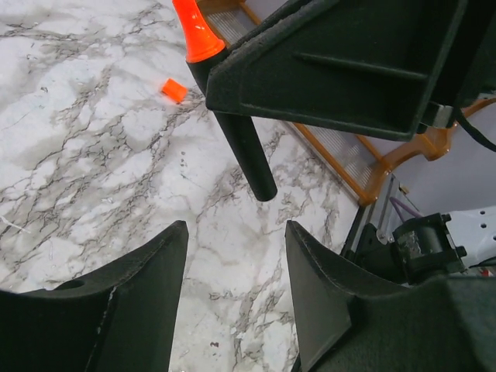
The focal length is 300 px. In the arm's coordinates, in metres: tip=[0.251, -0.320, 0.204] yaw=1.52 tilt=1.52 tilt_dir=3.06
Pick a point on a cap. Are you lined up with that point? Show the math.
Cap: pixel (204, 46)
Going straight down, the gripper lands at: (130, 313)
Gap right in the picture ~ -0.048 m (as if seen from straight overhead; perspective puts the point's pixel right of the landing spot)
Gap up in the picture ~ 0.036 m
Picture right, in the arm's axes = (cos(yaw), sin(yaw)) = (cos(1.52), sin(1.52)) = (0.051, 0.999)
Picture up, in the arm's axes = (-sin(yaw), cos(yaw)) = (-0.999, 0.051)
Move = gap right * picture right + gap up * picture up = -0.048 * (0.051, 0.999) + 0.036 * (-0.999, 0.051) = (-0.038, -0.046) m
New position = tip + move = (0.251, -0.320) + (-0.038, -0.046) = (0.213, -0.366) m
Distance to move = sqrt((-0.038)**2 + (-0.046)**2) = 0.060 m
Lined up (within 0.02 m)? 0.060 >= 0.02, so no
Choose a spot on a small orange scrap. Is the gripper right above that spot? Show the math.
Small orange scrap: pixel (173, 89)
Going straight down, the gripper lands at: (130, 313)
Gap right in the picture ~ -0.015 m (as if seen from straight overhead; perspective puts the point's pixel right of the landing spot)
Gap up in the picture ~ 0.299 m
Picture right, in the arm's axes = (cos(yaw), sin(yaw)) = (cos(1.52), sin(1.52)) = (0.051, 0.999)
Picture up, in the arm's axes = (-sin(yaw), cos(yaw)) = (-0.999, 0.051)
Move = gap right * picture right + gap up * picture up = -0.015 * (0.051, 0.999) + 0.299 * (-0.999, 0.051) = (-0.299, 0.000) m
New position = tip + move = (0.251, -0.320) + (-0.299, 0.000) = (-0.048, -0.320) m
Distance to move = sqrt((-0.299)**2 + 0.000**2) = 0.299 m
Lined up (within 0.02 m)? 0.299 >= 0.02, so no
